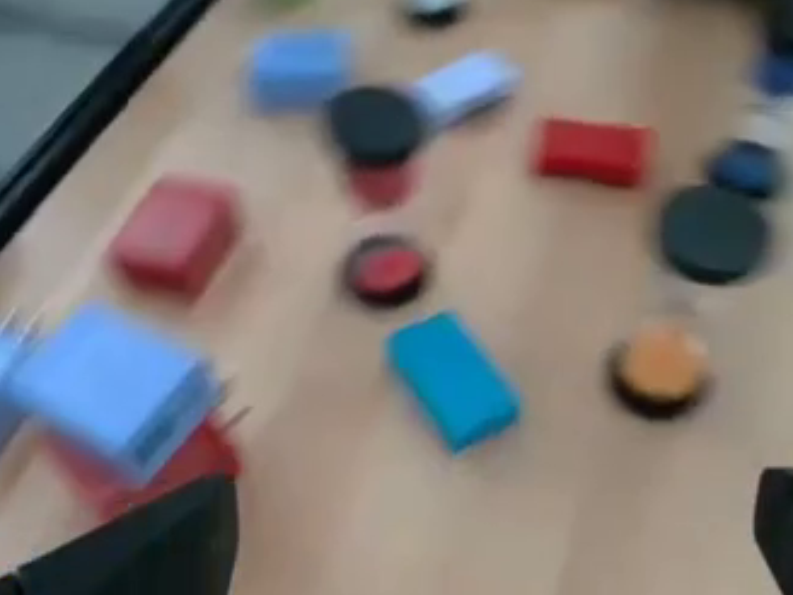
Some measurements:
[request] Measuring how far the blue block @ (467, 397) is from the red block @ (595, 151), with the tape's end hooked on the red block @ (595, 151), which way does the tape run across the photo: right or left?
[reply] Left
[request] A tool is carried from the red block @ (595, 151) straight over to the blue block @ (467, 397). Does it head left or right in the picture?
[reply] Left
